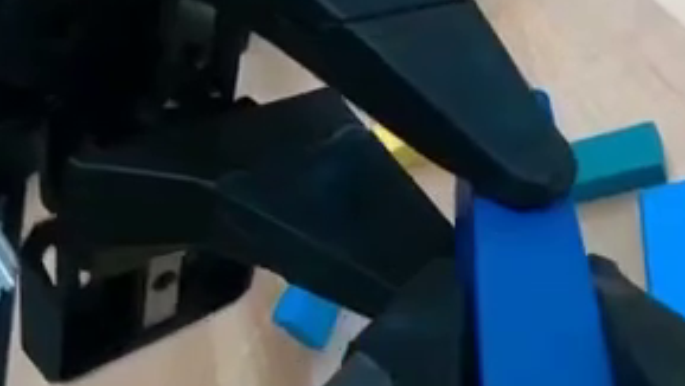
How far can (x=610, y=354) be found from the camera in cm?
7.8

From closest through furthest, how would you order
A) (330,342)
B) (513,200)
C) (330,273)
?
(513,200), (330,273), (330,342)

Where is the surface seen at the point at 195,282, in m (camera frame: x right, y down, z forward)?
(-0.036, 0.023, 0.204)

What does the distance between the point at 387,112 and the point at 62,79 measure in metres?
0.065

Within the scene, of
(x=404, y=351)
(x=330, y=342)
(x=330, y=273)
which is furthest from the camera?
(x=330, y=342)

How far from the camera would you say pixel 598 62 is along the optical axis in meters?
0.365

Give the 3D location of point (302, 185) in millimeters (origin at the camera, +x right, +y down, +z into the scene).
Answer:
(-6, -1, 137)

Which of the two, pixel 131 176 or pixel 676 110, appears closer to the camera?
pixel 131 176

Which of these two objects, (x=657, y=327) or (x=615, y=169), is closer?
(x=657, y=327)

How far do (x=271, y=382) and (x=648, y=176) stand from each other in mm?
194

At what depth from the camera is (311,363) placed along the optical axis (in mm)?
359

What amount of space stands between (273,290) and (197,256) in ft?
0.665

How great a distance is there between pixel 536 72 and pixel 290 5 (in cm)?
30.0

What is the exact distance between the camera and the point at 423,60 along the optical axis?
106mm

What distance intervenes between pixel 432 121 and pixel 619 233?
230 mm

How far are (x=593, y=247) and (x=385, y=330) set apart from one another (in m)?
0.250

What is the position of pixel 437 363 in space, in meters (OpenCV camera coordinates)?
(0.009, 0.016, 0.072)

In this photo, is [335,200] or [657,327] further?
[335,200]

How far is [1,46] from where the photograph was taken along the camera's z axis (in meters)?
0.134

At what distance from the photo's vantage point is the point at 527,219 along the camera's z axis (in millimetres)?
99

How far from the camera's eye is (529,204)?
10.0cm

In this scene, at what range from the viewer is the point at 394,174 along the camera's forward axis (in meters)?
0.145

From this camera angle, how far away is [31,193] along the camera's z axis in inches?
23.76
